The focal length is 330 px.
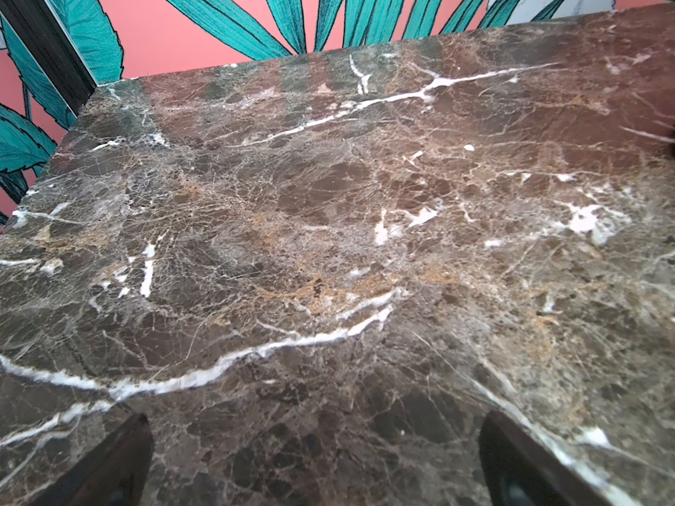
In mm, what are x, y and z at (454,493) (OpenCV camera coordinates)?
(44, 87, 138)

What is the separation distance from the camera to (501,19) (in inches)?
14.92

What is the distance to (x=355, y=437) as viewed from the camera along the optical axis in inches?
5.89

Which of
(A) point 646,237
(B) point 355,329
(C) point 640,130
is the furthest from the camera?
(C) point 640,130

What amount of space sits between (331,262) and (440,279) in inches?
2.45

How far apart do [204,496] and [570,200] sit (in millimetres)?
245

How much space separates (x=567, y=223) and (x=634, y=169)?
0.067 metres

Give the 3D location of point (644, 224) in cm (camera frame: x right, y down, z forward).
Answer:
(17.1, -1.5, 20.2)

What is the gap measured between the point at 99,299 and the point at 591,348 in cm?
26.4

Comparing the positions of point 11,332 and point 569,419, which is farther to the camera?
point 11,332

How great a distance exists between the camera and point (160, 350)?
0.175m

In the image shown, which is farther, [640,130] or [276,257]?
[640,130]

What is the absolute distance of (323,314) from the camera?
18.2 cm

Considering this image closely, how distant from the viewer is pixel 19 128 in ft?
1.026

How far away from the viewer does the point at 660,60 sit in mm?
291

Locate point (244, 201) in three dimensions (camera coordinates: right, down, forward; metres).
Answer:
(-0.068, -0.034, 0.233)

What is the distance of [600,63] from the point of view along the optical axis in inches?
11.62

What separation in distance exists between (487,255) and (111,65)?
44.4 cm

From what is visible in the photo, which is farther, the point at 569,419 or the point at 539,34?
the point at 539,34

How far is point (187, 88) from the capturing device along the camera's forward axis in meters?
0.327

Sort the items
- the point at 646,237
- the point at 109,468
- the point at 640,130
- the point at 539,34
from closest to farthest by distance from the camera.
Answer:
1. the point at 109,468
2. the point at 646,237
3. the point at 640,130
4. the point at 539,34

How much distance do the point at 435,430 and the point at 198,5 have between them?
414 mm

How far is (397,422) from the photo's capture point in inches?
5.98
